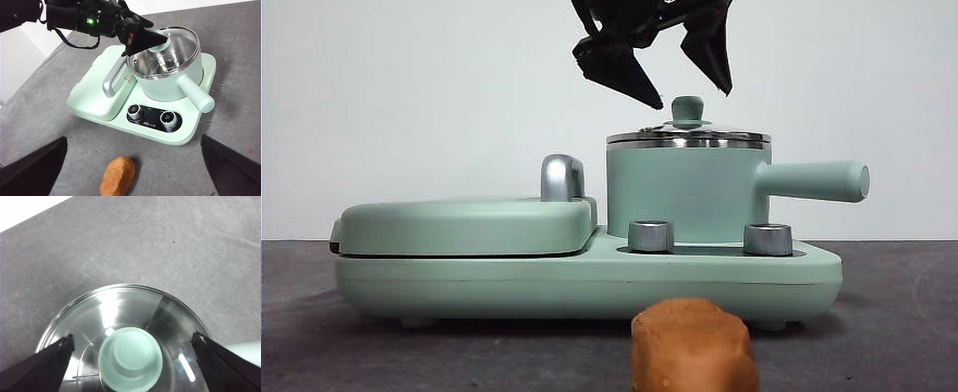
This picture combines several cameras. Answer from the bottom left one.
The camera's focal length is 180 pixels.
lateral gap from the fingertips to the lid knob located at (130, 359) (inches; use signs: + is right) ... -0.1
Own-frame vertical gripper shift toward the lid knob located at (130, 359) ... down
